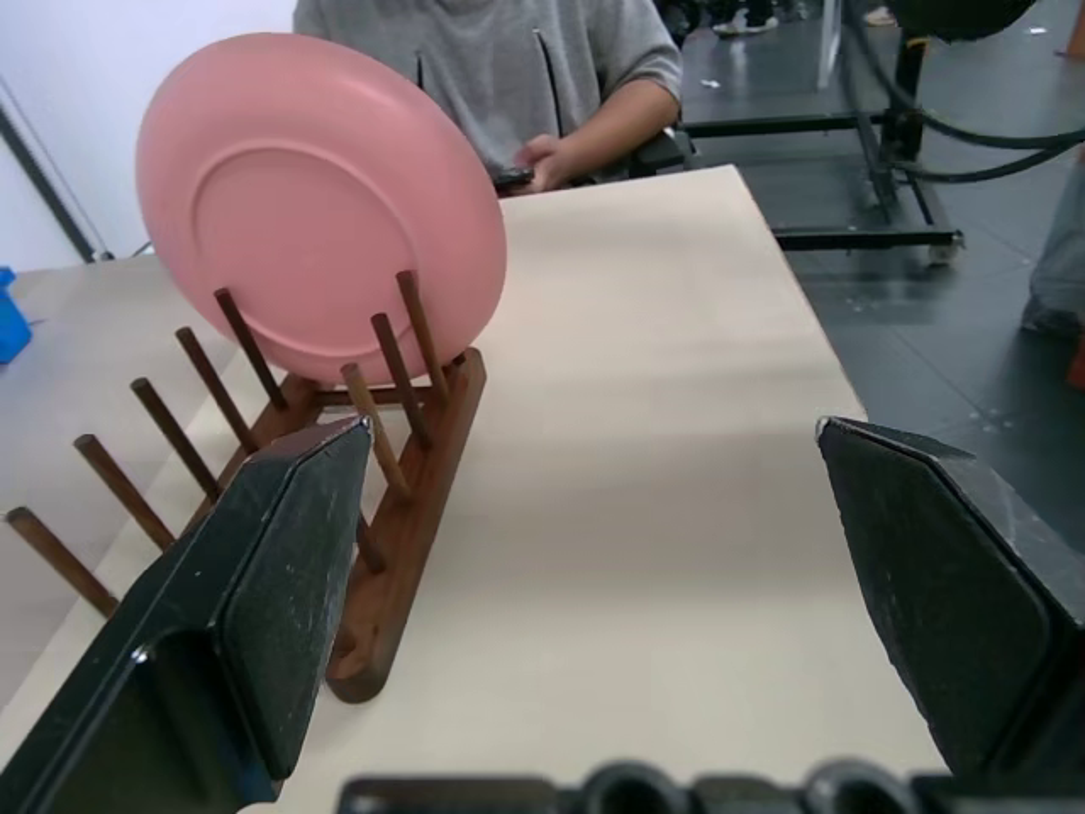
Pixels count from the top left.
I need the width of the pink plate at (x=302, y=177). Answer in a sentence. Side to side, the width of the pink plate at (x=302, y=177) is about 19.4 centimeters.
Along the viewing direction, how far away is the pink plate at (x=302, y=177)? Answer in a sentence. Relative to the camera, the pink plate at (x=302, y=177) sits at a depth of 32.0 centimeters.
